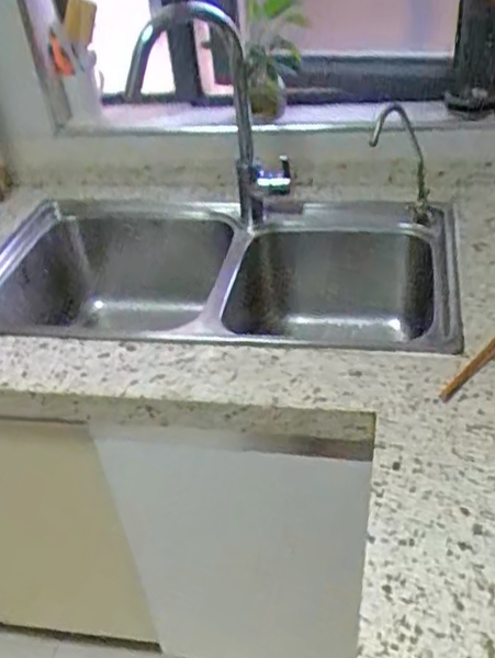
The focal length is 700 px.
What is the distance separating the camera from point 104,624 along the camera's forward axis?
1.28 metres

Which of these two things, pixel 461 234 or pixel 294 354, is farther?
pixel 461 234

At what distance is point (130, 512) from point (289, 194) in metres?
0.55

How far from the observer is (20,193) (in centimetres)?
129.6

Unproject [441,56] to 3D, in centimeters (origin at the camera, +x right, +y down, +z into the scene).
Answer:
(33.6, -47.1, 121.6)

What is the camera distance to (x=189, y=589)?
1.09 metres

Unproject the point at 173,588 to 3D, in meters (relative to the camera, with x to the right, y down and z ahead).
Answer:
(-0.119, 0.421, 1.117)

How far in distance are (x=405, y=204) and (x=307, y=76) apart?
11.41 inches

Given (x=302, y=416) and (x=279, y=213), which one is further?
(x=279, y=213)

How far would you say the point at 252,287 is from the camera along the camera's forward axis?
1.22m

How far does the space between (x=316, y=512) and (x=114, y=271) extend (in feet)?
2.26

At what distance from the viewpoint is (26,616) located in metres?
1.30

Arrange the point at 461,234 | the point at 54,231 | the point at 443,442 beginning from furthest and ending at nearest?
the point at 54,231, the point at 461,234, the point at 443,442

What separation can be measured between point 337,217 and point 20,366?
546 millimetres

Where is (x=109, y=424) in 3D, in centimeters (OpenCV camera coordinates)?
(-17.8, 12.4, 89.5)

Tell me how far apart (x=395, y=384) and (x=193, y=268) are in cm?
54.0

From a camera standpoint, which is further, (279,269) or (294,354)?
(279,269)

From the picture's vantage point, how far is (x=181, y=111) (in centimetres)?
123.1

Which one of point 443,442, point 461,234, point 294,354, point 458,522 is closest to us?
point 458,522

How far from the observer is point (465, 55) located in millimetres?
1127

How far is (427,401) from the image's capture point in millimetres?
800

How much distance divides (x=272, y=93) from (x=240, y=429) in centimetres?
63.9

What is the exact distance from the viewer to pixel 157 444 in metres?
0.89
